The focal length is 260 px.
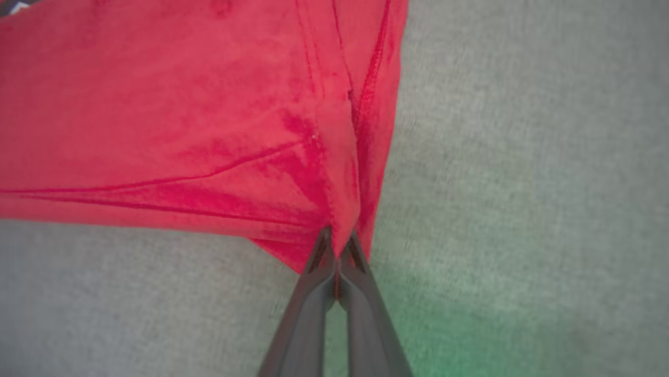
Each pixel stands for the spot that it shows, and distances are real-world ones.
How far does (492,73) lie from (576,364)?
125 millimetres

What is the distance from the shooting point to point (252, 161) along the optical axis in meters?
0.11

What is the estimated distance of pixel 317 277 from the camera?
0.238 feet

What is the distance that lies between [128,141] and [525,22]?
8.07 inches

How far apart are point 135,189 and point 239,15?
3.75 inches

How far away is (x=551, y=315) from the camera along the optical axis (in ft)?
0.31

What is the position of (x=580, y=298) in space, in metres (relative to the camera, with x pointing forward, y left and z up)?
(0.095, -0.096, -0.043)

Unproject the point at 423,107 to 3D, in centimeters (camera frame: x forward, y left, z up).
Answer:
(11.6, -4.1, 3.6)

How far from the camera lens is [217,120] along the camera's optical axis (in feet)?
0.38

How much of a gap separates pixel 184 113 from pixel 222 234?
59mm

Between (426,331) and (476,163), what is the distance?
0.07m

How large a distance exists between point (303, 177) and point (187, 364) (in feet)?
0.30

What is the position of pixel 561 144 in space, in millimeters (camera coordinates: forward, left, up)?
(109, -99, 18)

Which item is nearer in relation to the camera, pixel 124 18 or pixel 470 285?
pixel 470 285

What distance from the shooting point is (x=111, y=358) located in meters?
0.11

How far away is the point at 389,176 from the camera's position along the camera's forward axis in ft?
0.36

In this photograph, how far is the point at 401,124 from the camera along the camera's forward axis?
11.5cm

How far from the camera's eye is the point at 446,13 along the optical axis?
5.16 inches

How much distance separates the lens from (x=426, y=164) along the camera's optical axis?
0.11 meters
